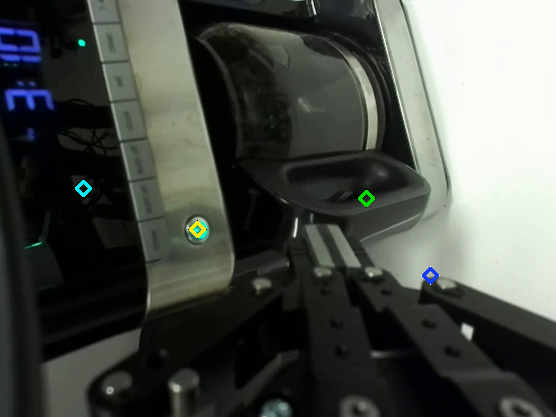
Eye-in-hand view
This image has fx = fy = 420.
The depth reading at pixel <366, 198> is 240 mm.
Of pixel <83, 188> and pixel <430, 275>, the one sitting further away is pixel <430, 275>.
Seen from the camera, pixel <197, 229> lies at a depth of 180 mm.
